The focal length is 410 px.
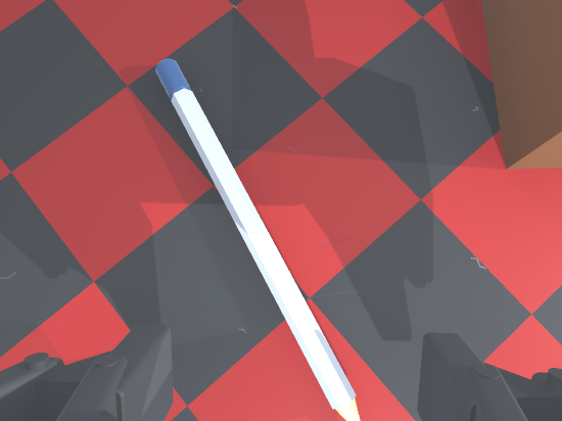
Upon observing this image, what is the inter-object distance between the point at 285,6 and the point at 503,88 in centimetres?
8.2

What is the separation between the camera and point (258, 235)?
12.8cm

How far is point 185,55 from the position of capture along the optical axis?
152 millimetres

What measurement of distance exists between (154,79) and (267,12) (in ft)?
0.158

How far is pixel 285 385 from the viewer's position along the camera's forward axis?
124 mm

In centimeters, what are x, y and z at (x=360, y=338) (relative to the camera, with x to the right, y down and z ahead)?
(2.5, 4.0, 12.6)

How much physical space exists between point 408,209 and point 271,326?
58 mm

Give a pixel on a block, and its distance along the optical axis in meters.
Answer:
[554,68], 0.112 meters

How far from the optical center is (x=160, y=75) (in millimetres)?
143

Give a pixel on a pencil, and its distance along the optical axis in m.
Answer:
(261, 245), 0.127 m

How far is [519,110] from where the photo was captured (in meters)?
0.129

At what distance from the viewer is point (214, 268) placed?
133 millimetres

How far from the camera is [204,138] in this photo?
0.136 meters

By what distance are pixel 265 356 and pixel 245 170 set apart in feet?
0.199

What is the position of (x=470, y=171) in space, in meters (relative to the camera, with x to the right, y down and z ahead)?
(0.064, -0.013, 0.138)

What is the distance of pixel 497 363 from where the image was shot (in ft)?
0.404

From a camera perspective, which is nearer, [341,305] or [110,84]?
[341,305]
